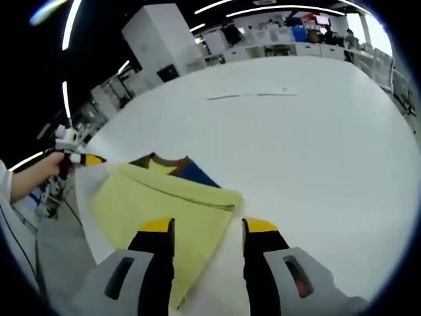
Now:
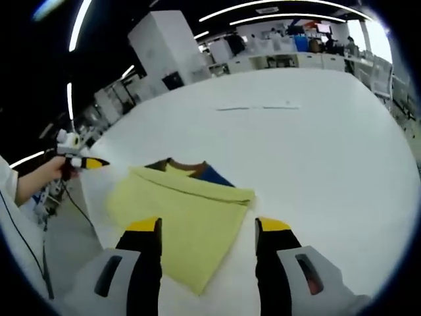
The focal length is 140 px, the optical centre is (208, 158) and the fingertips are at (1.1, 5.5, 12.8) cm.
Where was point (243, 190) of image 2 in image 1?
[227, 192]
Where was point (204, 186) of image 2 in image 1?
[185, 186]
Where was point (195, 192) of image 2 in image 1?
[176, 193]
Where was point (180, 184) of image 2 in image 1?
[161, 183]
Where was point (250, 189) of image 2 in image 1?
[236, 192]
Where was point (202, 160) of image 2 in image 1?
[185, 155]
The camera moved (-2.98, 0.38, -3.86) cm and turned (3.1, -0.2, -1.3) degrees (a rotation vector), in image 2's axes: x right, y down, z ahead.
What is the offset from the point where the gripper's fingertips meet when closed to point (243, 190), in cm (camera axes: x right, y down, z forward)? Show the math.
Same point in image 1: (227, 192)
Lens distortion: small
With the camera's turn undone = (227, 192) rotated by (-3.1, 0.2, 1.3) degrees = (227, 201)
Disparity in x = 227 - 243 = -16 px
Pixels from centre = 227 - 208 = 19 px
Depth = (focal length * move right - pixels from centre * move ahead) / disparity = (140 * (-2.98) - 19 * (-3.86)) / (-16) = (-417.2 - (-73.34)) / (-16) = -343.86 / (-16) = 21.5 cm
Right of the camera ~ 5.6 cm
Down from the camera ~ 5.1 cm
From the fingertips = (right, down, depth) - fingertips = (5.6, 5.1, 21.5) - (1.1, 5.5, 12.8) = (4.5, -0.4, 8.7) cm
If I closed now, would that point be between the fingertips? no
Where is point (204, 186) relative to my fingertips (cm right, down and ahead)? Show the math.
Same point in image 1: (185, 186)
Lens distortion: small
With the camera's turn undone = (185, 186) rotated by (-3.1, 0.2, 1.3) degrees = (184, 193)
Disparity in x = 184 - 204 = -20 px
Pixels from centre = 184 - 208 = -24 px
Depth = (focal length * move right - pixels from centre * move ahead) / disparity = (140 * (-2.98) - (-24) * (-3.86)) / (-20) = (-417.2 - 92.64) / (-20) = -509.84 / (-20) = 25.5 cm
Right of the camera ~ -0.6 cm
Down from the camera ~ 5.2 cm
From the fingertips = (right, down, depth) - fingertips = (-0.6, 5.2, 25.5) - (1.1, 5.5, 12.8) = (-1.7, -0.3, 12.7) cm
If I closed now, would that point be between the fingertips? no
